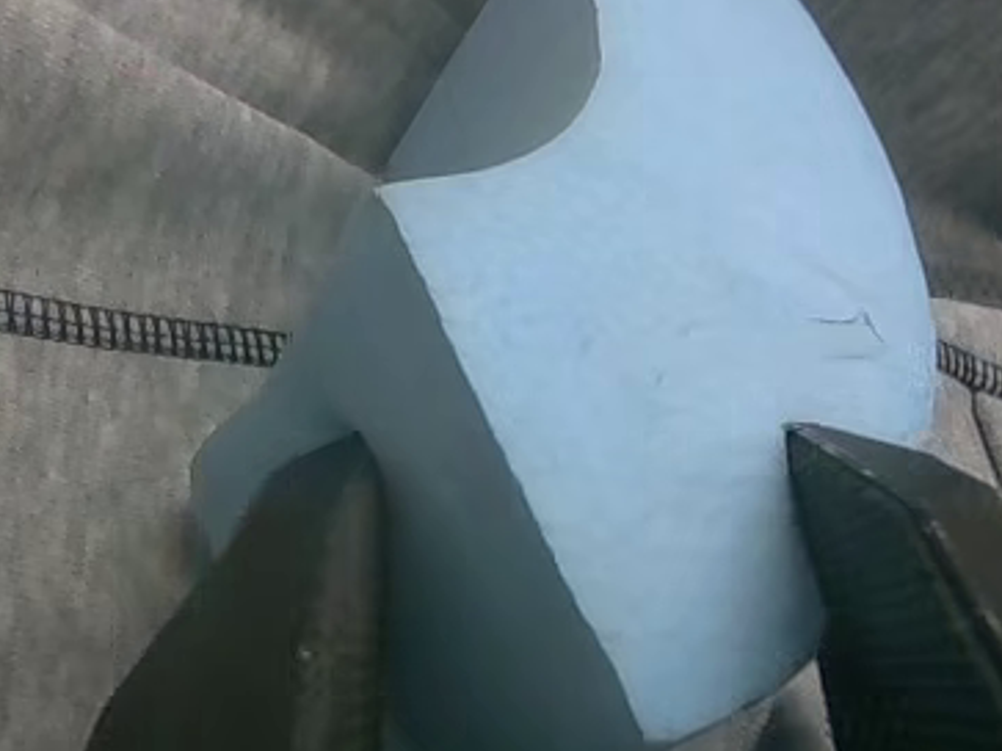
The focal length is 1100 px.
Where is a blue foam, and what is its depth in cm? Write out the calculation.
Position in the image: (572, 338)
Endpoints: (334, 270), (807, 571)
Span in pixels = sqrt((807 - 334)**2 + (571 - 270)**2) = 561 px
True span ~ 4.7 cm
Depth = focal length * true span / span in pixels = 1100 * 4.7 / 561 = 9.2 cm
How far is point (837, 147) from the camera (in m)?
0.14
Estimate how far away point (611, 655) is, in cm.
7.9
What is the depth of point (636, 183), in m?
0.11
